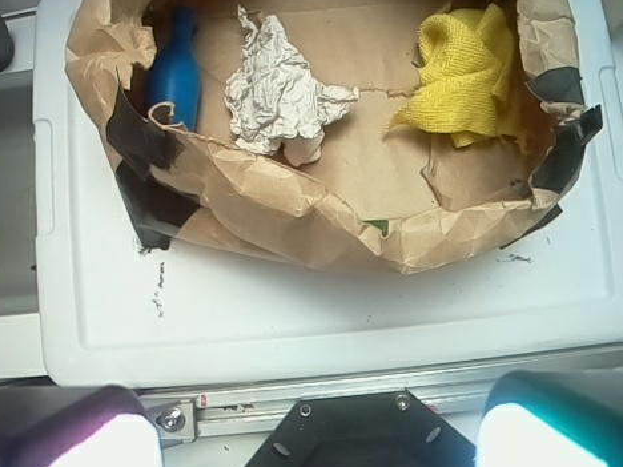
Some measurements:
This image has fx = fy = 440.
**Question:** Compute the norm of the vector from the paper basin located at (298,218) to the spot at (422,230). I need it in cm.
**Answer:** The distance is about 5.2 cm.

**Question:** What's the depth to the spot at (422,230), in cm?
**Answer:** Estimated at 18.3 cm.

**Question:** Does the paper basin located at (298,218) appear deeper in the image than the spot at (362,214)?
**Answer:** No.

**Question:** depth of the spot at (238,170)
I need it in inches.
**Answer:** The camera is 7.3 in from the spot at (238,170).

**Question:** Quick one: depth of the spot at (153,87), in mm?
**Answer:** Close to 275 mm.

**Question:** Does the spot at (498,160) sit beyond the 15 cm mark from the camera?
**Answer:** Yes.

